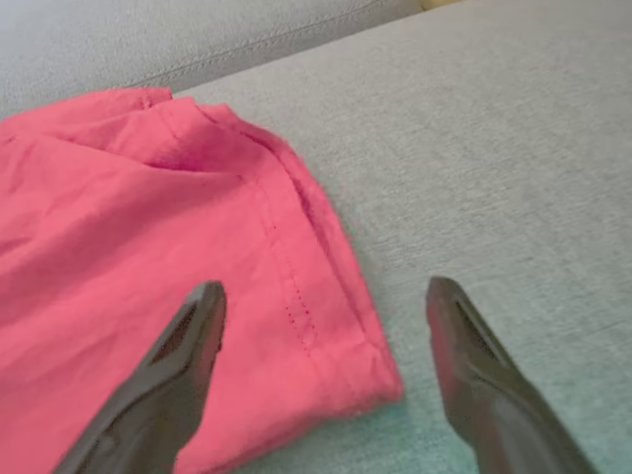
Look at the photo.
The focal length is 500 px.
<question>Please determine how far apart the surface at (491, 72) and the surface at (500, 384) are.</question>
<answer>19.9cm.</answer>
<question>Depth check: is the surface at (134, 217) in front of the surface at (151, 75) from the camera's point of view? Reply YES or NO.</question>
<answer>YES.</answer>
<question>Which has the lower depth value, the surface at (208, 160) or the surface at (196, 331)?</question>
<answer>The surface at (196, 331).</answer>
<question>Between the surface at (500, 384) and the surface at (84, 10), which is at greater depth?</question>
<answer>The surface at (84, 10).</answer>
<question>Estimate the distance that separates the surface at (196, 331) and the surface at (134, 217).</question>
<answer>10.9cm.</answer>
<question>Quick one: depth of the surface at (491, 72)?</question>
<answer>24.1cm.</answer>
